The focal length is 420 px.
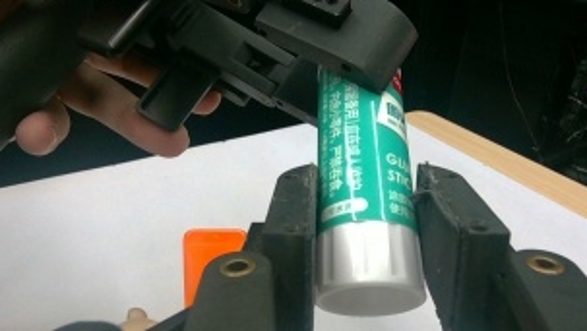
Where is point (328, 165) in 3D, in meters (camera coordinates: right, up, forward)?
(0.008, 0.000, 0.094)

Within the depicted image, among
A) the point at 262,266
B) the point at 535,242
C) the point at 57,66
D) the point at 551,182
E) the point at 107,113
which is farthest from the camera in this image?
the point at 551,182

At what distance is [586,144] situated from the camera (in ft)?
5.38

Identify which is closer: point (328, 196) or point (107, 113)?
point (328, 196)

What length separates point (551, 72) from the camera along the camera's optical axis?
1394 millimetres

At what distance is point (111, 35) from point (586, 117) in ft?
6.69

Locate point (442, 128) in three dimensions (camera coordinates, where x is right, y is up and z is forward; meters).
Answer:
(0.213, 0.053, 0.585)

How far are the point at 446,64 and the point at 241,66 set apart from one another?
4.725 ft

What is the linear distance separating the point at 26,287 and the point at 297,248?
0.32 m

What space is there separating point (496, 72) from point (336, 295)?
5.160 ft

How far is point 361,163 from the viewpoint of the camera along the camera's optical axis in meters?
0.09

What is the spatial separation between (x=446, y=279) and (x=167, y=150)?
126 mm

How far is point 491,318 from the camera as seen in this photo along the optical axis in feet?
0.24

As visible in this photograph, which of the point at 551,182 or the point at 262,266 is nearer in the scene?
the point at 262,266

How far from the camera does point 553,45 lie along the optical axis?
1.35 metres

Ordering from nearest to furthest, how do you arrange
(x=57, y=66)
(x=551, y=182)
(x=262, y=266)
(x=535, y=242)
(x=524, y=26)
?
(x=262, y=266) < (x=57, y=66) < (x=535, y=242) < (x=551, y=182) < (x=524, y=26)

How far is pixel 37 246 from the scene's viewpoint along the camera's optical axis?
0.36 metres

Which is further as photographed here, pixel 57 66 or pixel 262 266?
pixel 57 66

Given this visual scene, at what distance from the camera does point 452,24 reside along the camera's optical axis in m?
1.38

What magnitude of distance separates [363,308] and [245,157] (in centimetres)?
41.0

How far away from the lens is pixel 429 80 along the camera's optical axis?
1.44m

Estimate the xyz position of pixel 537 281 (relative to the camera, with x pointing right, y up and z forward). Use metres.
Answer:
(0.037, -0.018, 0.061)

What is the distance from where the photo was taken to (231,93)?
0.18 m
